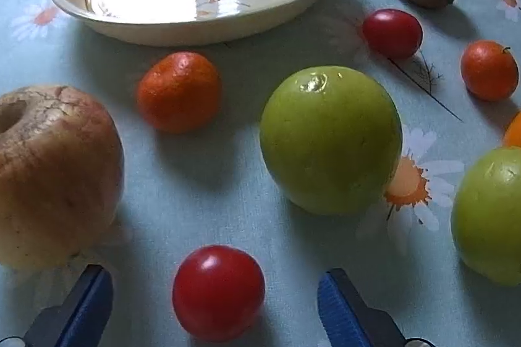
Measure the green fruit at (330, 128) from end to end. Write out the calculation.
Real size ≈ 5.2 cm
Endpoints: (328, 66), (333, 213)
Apparent size = √((333 - 328)² + (213 - 66)²) = 147 px
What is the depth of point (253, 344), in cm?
12.8
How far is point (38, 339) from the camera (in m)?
0.07
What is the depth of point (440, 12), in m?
0.22
